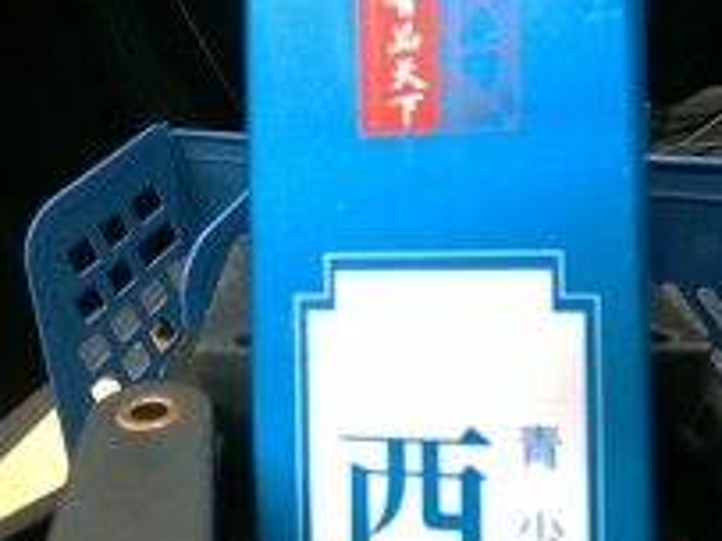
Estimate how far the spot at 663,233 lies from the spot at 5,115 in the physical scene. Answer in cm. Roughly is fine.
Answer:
My estimate is 142 centimetres.
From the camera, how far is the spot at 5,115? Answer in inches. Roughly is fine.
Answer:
55 inches, roughly.
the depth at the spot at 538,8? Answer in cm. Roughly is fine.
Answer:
The spot at 538,8 sits about 6 centimetres away.
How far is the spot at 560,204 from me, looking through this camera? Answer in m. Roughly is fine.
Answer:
Depth: 0.07 metres.
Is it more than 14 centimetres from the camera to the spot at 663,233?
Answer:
yes
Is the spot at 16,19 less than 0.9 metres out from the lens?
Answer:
no
